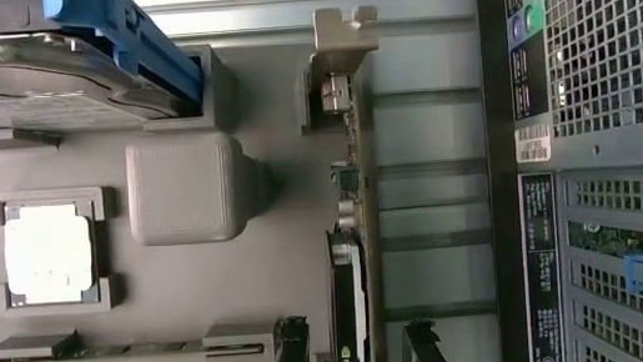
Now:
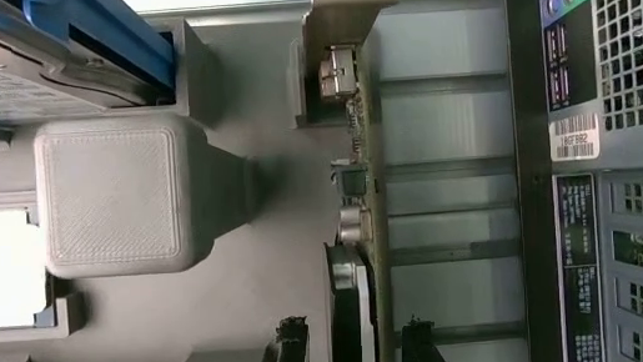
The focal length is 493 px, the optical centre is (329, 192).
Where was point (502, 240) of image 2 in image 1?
[477, 229]
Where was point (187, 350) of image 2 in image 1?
[209, 323]
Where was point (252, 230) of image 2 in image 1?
[263, 221]
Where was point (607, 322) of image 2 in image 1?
[564, 298]
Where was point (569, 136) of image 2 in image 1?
[529, 142]
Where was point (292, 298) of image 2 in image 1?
[298, 277]
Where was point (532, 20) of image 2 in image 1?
[500, 43]
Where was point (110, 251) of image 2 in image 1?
[179, 226]
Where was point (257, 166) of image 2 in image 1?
[268, 167]
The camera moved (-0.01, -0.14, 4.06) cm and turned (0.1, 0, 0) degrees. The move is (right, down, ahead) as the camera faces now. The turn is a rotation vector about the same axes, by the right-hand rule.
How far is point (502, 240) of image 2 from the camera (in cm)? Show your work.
In image 1: (477, 229)
Lens distortion: small
With the camera's turn undone = (477, 229) rotated by (-0.1, 0, 0) degrees = (477, 230)
Disparity in x = 477 - 502 = -25 px
Pixels from centre = 477 - 329 = 148 px
Depth = (focal length · move right - pixels from centre · move ahead) / disparity = (493 · (-0.01) - 148 · 4.06) / (-25) = (-4.93 - 600.88) / (-25) = -605.81 / (-25) = 24.2 cm
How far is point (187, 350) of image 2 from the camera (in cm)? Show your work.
In image 1: (209, 323)
Lens distortion: small
With the camera's turn undone = (209, 323) rotated by (-0.1, 0, 0) degrees = (209, 324)
Disparity in y = 324 - 350 = -26 px
Pixels from centre = 324 - 192 = 132 px
Depth = (focal length · move down - pixels from centre · move ahead) / disparity = (493 · (-0.14) - 132 · 4.06) / (-26) = (-69.02 - 535.92) / (-26) = -604.94 / (-26) = 23.3 cm
